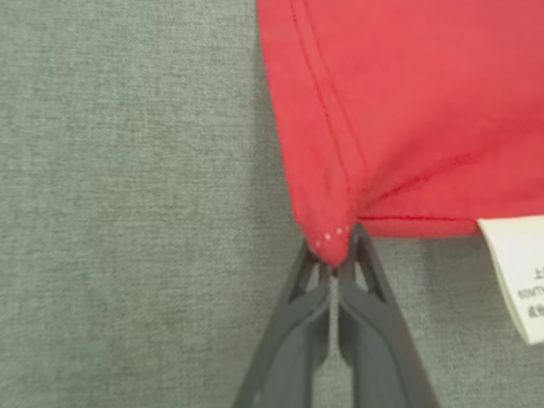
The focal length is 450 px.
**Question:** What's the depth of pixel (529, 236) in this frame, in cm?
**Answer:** 10.0 cm

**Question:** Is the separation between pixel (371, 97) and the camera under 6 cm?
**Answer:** No

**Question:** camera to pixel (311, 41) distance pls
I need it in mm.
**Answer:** 136 mm

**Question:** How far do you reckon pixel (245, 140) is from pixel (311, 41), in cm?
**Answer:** 3.7 cm

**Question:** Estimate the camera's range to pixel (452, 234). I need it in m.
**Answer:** 0.119 m

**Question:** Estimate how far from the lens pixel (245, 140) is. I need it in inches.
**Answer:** 5.3 in

